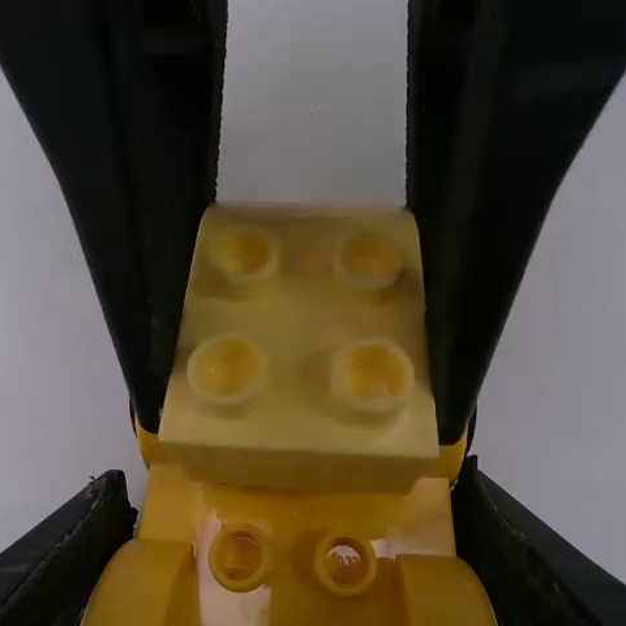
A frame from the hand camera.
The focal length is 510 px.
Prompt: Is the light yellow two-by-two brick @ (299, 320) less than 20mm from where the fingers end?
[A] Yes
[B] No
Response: [B] No

